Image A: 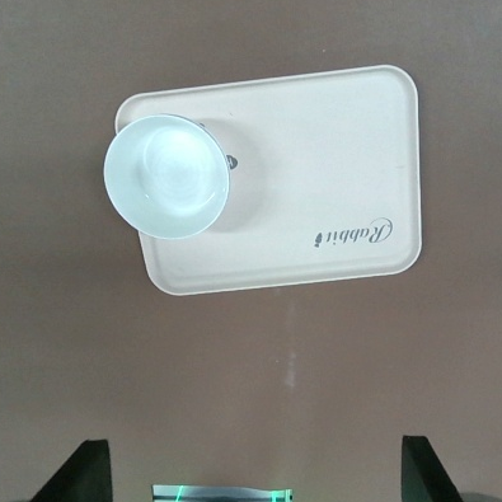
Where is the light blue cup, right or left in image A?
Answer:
left
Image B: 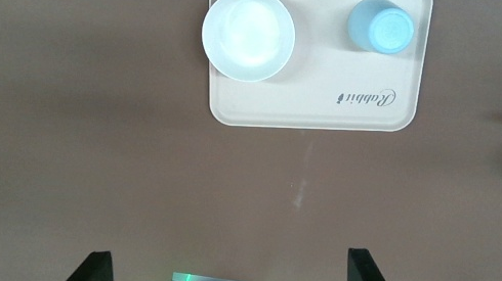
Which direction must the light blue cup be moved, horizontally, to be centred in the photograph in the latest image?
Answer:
left
